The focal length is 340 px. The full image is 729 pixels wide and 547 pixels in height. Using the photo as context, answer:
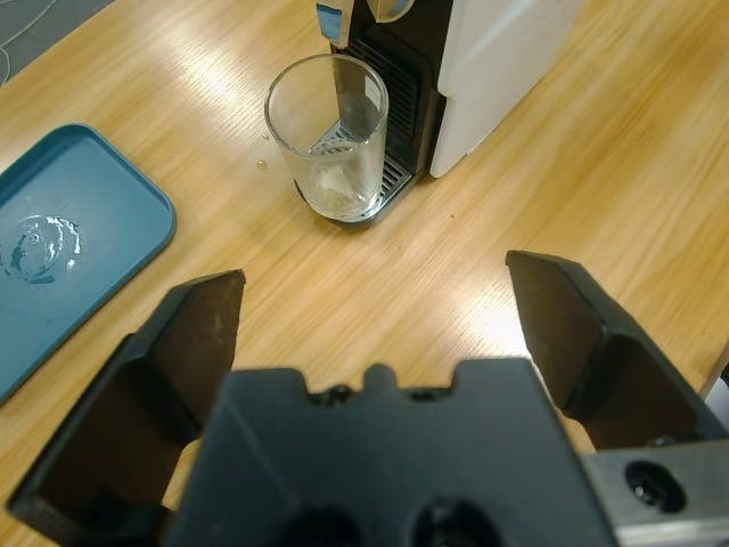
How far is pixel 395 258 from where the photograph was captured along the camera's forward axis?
290 millimetres

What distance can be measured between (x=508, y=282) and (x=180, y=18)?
1.421 feet

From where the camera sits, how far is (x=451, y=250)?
291mm

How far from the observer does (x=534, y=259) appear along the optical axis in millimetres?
105

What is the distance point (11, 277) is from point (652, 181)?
22.64 inches

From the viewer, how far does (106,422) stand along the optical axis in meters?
0.066

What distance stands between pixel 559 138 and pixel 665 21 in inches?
8.61

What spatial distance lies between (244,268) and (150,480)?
22.9cm

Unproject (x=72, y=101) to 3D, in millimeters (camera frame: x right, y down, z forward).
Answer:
(-299, -193, 328)

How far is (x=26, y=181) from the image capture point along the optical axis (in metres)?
0.304

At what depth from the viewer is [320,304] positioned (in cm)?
28.0

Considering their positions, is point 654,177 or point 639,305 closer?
point 639,305

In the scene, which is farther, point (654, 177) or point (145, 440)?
point (654, 177)

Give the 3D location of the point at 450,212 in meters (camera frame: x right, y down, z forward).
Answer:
(0.070, -0.074, 0.300)

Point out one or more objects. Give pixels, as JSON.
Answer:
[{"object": "clear glass", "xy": [328, 136]}]

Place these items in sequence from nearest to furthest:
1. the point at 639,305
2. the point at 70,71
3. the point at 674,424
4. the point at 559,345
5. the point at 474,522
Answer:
the point at 474,522
the point at 674,424
the point at 559,345
the point at 639,305
the point at 70,71

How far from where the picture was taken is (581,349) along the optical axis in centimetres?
8.2

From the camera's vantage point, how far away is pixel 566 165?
1.019ft
